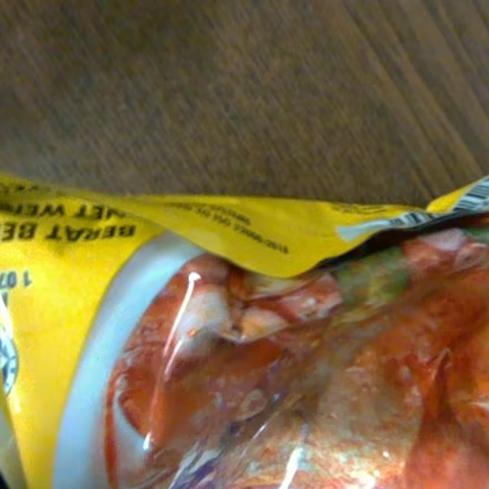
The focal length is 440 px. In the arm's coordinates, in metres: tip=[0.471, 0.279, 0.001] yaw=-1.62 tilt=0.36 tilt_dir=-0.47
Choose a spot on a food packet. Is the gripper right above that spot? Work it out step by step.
Food packet: pixel (190, 340)
Spot straight below the gripper: (289, 405)
Error right in the picture: about -0.019 m
Error up in the picture: about 0.023 m
Picture right, in the arm's axes = (cos(yaw), sin(yaw)) = (cos(-1.62), sin(-1.62)) = (-0.049, -0.999)
Picture up, in the arm's axes = (-sin(yaw), cos(yaw)) = (0.999, -0.049)
Move = error right * picture right + error up * picture up = -0.019 * (-0.049, -0.999) + 0.023 * (0.999, -0.049) = (0.024, 0.018) m
New position = tip + move = (0.471, 0.279) + (0.024, 0.018) = (0.495, 0.297) m
Distance to move = sqrt(0.024^2 + 0.018^2) = 0.030 m
Lined up (within 0.02 m)? 0.030 >= 0.02, so no
